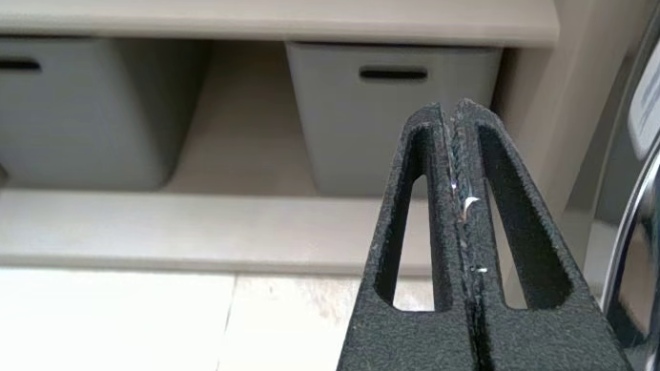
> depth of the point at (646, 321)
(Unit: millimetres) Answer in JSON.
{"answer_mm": 335}
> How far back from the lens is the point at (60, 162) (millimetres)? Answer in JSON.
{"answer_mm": 898}
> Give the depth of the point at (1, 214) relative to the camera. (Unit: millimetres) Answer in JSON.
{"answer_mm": 935}
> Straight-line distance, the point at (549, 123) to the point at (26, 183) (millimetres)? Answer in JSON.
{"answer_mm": 746}
